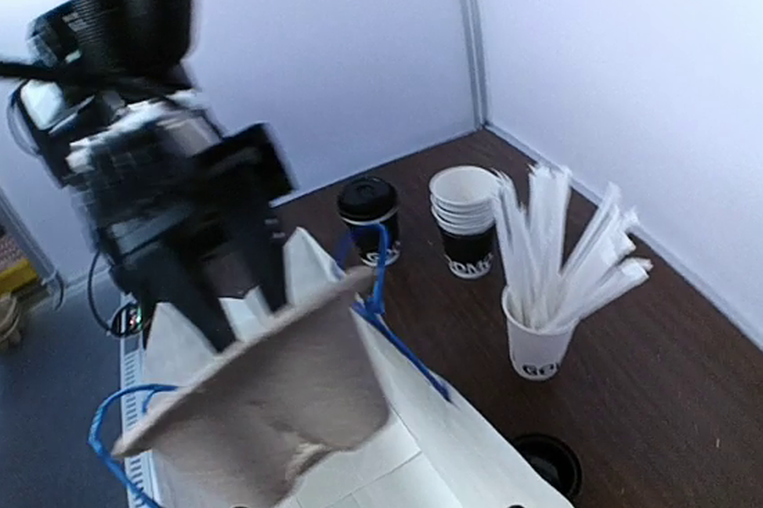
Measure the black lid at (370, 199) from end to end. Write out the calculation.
Physical size ~ 8.2 cm
Edge pixels: (338, 199), (396, 199)
Apparent size = 396 - 338 = 58 px
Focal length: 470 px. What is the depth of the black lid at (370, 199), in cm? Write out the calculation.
Distance = focal length * physical size / apparent size = 470 * 8.2 / 58 = 66.4 cm
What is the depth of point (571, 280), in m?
0.447
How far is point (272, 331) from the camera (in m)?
0.116
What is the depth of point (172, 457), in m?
0.122
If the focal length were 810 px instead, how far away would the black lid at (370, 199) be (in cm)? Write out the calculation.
Distance = focal length * physical size / apparent size = 810 * 8.2 / 58 = 114.5 cm
